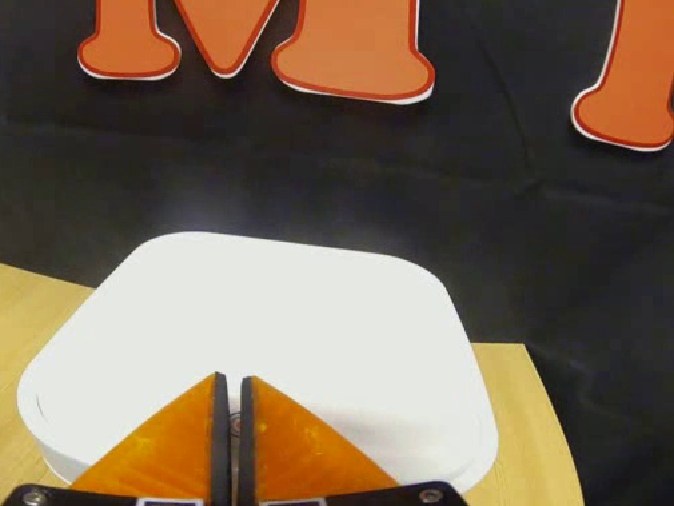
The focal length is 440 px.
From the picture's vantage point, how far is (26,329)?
40.9 cm

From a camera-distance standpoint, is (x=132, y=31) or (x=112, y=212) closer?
(x=132, y=31)

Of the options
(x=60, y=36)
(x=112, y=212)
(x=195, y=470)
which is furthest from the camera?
(x=112, y=212)

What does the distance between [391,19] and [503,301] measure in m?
0.38

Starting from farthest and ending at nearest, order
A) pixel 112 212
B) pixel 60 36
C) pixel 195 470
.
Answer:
pixel 112 212
pixel 60 36
pixel 195 470

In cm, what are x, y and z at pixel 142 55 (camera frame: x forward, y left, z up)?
(33.6, 17.9, 21.5)

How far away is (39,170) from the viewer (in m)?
0.42

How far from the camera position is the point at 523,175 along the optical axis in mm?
402

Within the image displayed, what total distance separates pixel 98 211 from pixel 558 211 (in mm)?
533

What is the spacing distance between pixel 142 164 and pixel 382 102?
0.26m

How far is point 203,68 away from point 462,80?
0.793 ft

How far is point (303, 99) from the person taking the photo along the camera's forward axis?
365mm

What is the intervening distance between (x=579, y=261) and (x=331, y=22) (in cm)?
40.3

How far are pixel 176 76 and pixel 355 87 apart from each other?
6.75 inches

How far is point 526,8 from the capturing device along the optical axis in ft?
0.99

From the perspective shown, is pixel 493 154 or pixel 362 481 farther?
pixel 493 154

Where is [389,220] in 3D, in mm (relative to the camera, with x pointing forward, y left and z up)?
(441, -55, 36)

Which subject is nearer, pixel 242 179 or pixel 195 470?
pixel 195 470

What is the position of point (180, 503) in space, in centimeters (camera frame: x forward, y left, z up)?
(6.8, 2.6, -5.9)

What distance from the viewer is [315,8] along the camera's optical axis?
0.31m

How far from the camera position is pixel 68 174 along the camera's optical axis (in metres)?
0.42

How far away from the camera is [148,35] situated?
1.069ft

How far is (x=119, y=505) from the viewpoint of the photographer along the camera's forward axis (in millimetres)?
63
